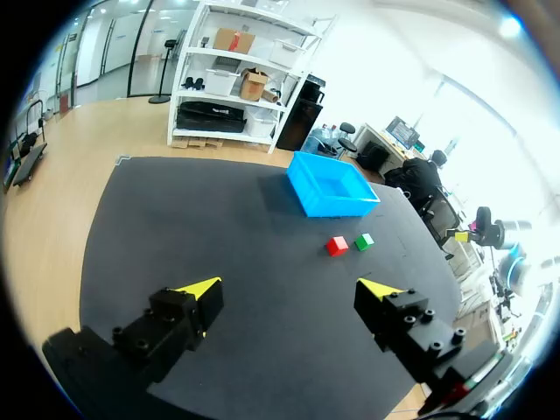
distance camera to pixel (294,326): 0.24 meters.
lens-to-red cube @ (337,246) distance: 0.36 meters.
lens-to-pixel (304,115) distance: 1.89 meters.
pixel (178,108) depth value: 1.33 meters.
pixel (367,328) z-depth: 0.28 meters.
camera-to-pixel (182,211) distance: 0.28 meters.
